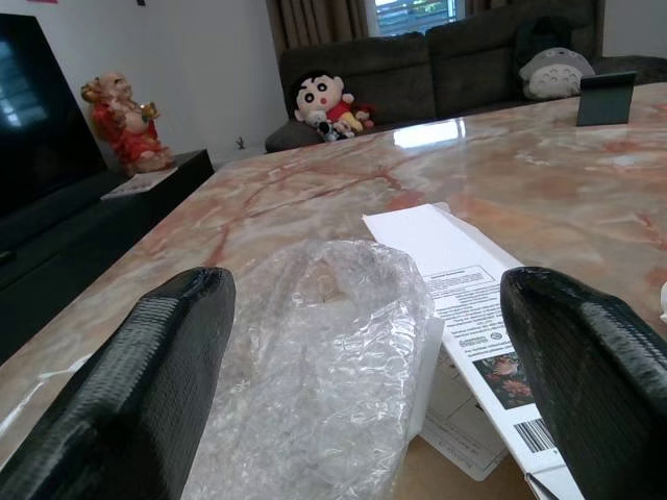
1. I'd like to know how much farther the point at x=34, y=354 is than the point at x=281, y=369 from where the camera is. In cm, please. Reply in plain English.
From the viewpoint, the point at x=34, y=354 is farther than the point at x=281, y=369 by approximately 16cm.
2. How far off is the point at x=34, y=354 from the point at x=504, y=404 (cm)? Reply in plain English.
The point at x=504, y=404 and the point at x=34, y=354 sit about 38cm from each other.
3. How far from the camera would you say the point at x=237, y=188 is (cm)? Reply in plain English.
The point at x=237, y=188 has a depth from the camera of 70cm.
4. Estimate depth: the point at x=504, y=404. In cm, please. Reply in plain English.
From the viewpoint of this photo, the point at x=504, y=404 is 15cm away.
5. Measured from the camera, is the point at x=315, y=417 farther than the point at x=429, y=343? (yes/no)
No
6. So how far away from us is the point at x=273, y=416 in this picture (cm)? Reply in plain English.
In this image, the depth of the point at x=273, y=416 is roughly 17cm.
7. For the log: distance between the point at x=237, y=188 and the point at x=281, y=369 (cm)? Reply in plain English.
The estimated distance from the point at x=281, y=369 to the point at x=237, y=188 is 55cm.
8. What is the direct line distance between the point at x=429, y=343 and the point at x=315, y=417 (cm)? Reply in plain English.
The distance of the point at x=429, y=343 from the point at x=315, y=417 is about 6cm.
